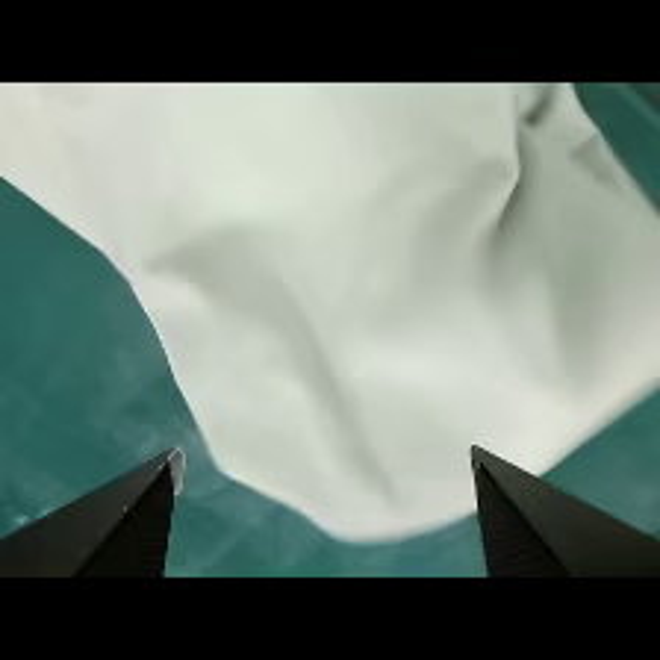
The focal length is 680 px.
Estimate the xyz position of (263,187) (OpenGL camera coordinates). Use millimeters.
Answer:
(-9, 71, -268)

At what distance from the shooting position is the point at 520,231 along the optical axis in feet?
0.845

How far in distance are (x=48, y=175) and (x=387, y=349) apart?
16.0 cm

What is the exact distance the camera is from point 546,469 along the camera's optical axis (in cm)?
30.2

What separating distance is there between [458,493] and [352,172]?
0.154m

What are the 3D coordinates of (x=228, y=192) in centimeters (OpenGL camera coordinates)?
(-2.3, 7.0, -27.2)

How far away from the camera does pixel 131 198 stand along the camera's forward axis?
28.2cm

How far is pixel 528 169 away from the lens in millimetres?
247

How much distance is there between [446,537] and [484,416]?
7.1 cm

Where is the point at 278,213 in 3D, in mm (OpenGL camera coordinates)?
(-3, 62, -271)

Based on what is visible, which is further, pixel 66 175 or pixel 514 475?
pixel 66 175

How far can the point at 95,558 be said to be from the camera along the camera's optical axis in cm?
12.1

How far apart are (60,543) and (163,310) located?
19.4cm

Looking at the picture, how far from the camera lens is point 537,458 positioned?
297 millimetres

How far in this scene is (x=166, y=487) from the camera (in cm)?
16.0

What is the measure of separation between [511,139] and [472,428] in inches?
4.78

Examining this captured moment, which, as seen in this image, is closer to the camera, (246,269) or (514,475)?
(514,475)

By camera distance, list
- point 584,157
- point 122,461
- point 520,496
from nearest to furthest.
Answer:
point 520,496 < point 584,157 < point 122,461

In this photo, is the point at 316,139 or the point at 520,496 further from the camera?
the point at 316,139

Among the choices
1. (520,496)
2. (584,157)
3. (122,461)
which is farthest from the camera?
(122,461)

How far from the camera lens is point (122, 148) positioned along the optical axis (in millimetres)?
273

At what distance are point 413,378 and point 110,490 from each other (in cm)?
18.0

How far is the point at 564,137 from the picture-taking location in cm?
24.1
